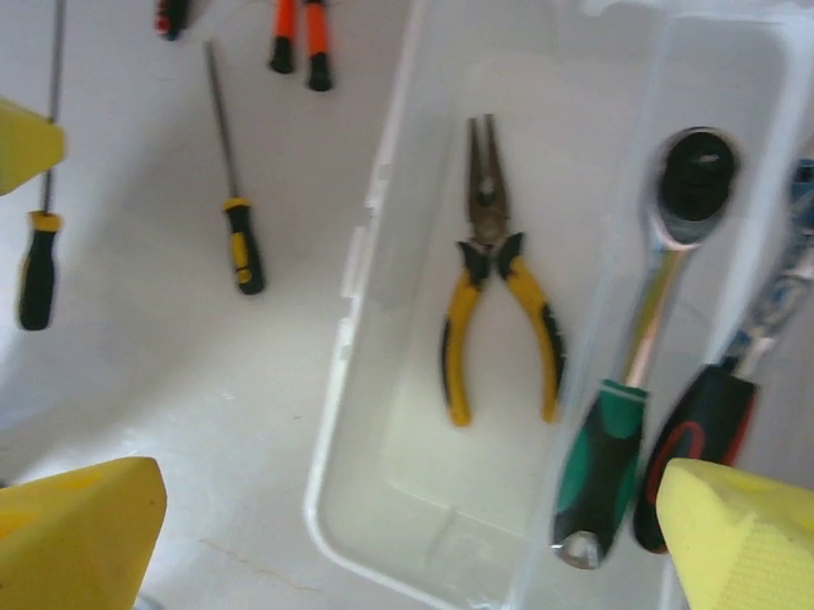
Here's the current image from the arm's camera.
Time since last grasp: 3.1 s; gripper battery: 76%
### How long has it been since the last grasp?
It has been 3.1 seconds since the last grasp.

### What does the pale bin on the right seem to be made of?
Translucent plastic

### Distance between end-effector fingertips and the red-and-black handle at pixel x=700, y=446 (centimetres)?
Around 11.0 cm to the red-and-black handle at pixel x=700, y=446.

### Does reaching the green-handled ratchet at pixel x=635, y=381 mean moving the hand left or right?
For the green-handled ratchet at pixel x=635, y=381, it's right.

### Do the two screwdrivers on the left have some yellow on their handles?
Yes, both screwdriver handles have some yellow on them.

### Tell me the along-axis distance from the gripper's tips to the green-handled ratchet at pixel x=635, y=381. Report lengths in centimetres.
Roughly 7.1 cm.

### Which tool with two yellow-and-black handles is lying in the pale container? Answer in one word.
Pliers

